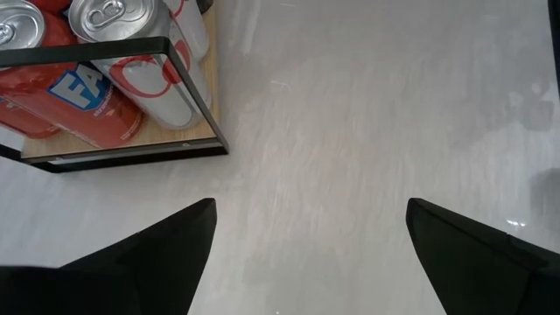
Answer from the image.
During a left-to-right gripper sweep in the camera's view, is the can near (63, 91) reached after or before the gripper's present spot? before
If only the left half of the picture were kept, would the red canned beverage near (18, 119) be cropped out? no
